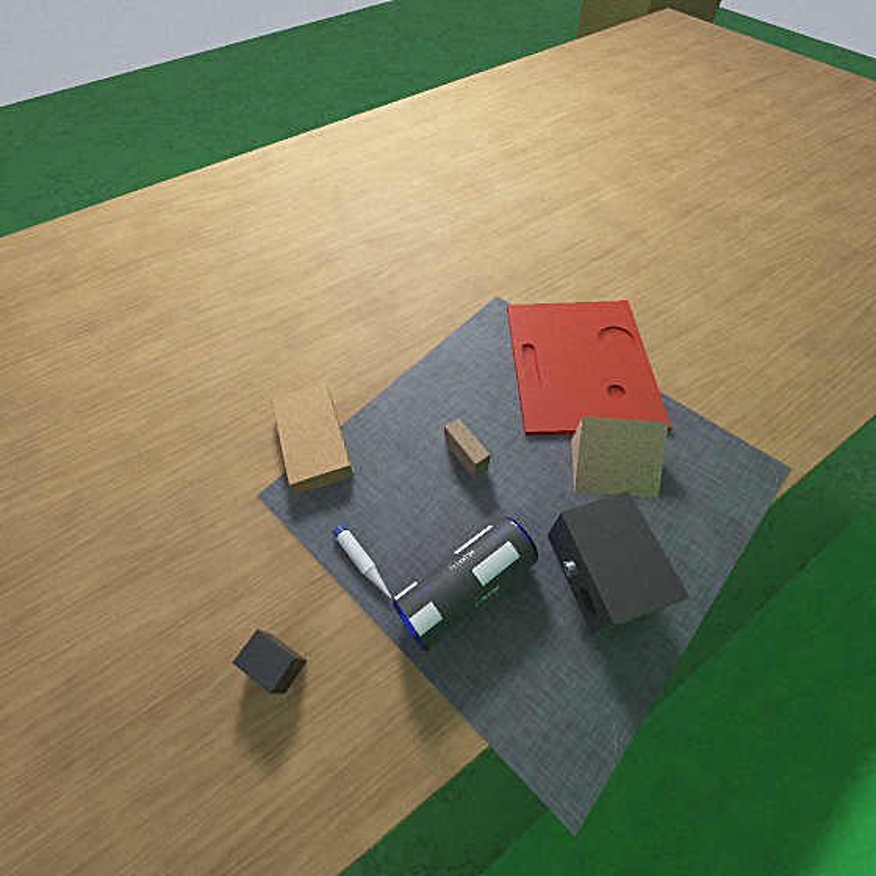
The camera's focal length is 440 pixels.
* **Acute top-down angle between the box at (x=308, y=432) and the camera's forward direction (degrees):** 17
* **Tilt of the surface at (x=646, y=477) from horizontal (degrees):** 39
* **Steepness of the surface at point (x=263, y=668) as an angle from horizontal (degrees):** 0
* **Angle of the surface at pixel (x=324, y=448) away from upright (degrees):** 90
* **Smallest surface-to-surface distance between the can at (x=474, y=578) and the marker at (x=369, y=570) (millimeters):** 12
